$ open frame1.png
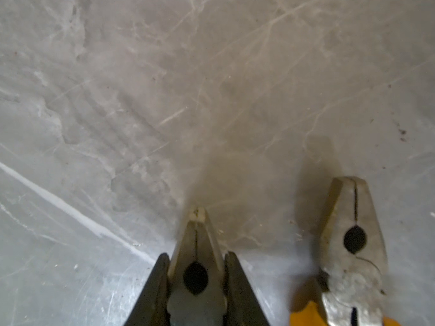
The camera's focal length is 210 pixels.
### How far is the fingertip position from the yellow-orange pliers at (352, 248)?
65 millimetres

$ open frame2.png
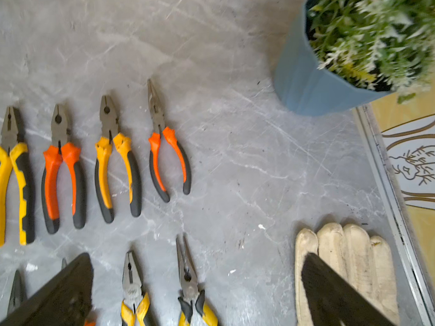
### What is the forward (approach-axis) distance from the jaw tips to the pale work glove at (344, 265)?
126 millimetres

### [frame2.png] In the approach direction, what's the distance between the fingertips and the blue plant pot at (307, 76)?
184 millimetres

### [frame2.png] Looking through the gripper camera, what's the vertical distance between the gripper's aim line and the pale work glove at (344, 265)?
down: 175 millimetres

